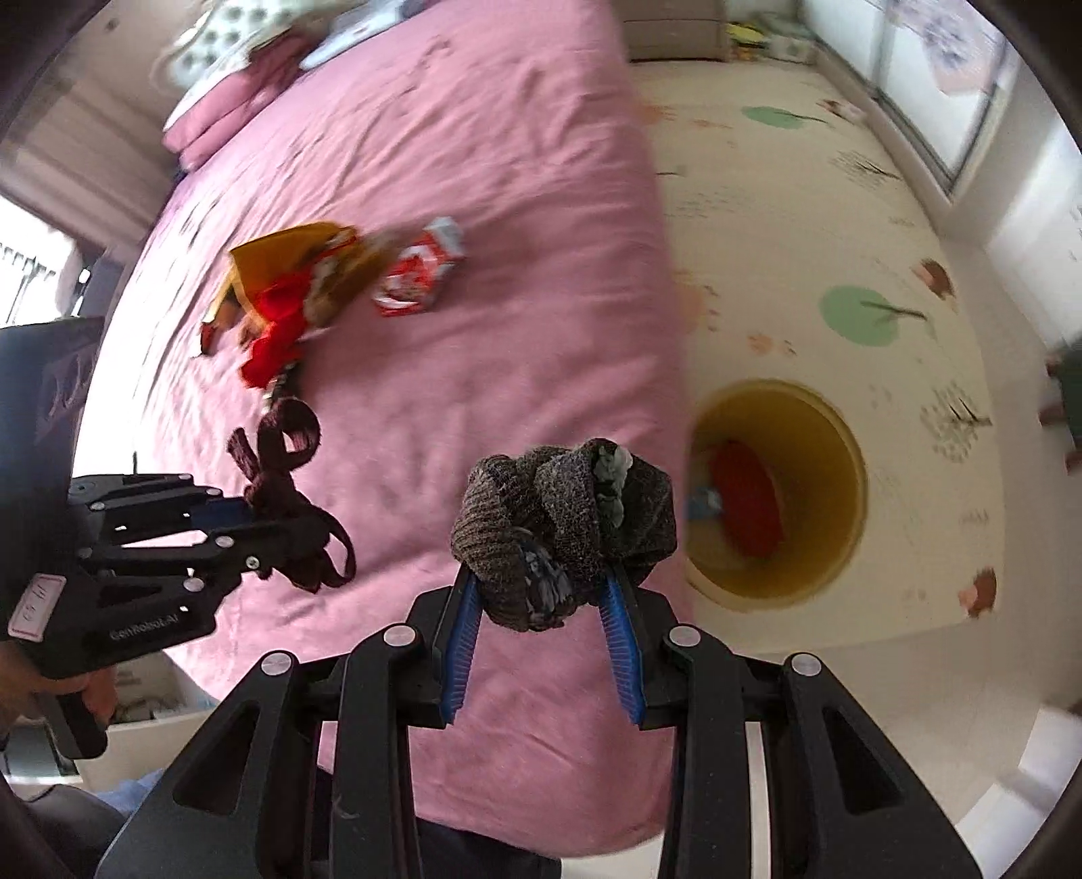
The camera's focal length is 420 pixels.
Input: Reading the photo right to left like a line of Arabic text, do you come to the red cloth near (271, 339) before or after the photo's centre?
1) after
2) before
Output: 1) after
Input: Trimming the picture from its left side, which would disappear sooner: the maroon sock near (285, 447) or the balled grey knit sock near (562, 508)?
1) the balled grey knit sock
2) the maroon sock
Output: 2) the maroon sock
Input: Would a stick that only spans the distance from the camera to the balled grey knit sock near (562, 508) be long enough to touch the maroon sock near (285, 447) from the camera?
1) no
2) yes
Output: 1) no
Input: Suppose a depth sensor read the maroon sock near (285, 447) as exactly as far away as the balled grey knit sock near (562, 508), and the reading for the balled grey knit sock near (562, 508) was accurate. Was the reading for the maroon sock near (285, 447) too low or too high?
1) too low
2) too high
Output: 1) too low
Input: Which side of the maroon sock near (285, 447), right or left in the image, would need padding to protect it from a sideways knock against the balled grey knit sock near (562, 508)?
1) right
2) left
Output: 1) right
